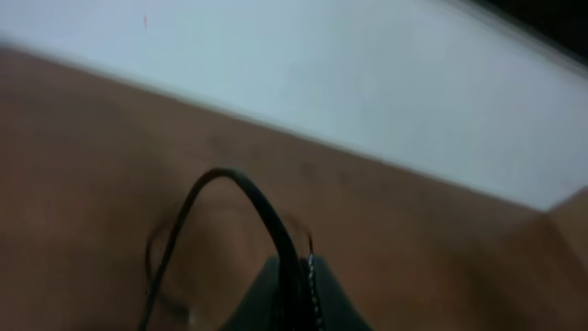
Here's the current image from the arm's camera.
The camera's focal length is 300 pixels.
Operator: Need depth of the point at 96,132 from the camera. Answer in centimetres.
Robot: 47.3 centimeters
Operator: Please report how much more distance separates the camera from the point at 180,152 than from the point at 118,256. Answer in centimetres.
Robot: 14.3 centimeters
Operator: What is the distance between the camera and the point at 571,289? Answer in centimetres.
Robot: 76.2 centimeters
Operator: Give me the range from the camera to the point at 321,94. Answer in centimetres.
Robot: 62.6 centimeters
Operator: is the camera less than 71 centimeters away from the point at 187,31
Yes or no?
Robot: yes
Operator: what depth is the point at 336,19 at
Answer in centimetres.
Robot: 51.5 centimeters
Operator: If I drew a straight line from the point at 96,132 to the point at 187,31, how long would it be? Answer in centimetres.
Robot: 22.9 centimeters
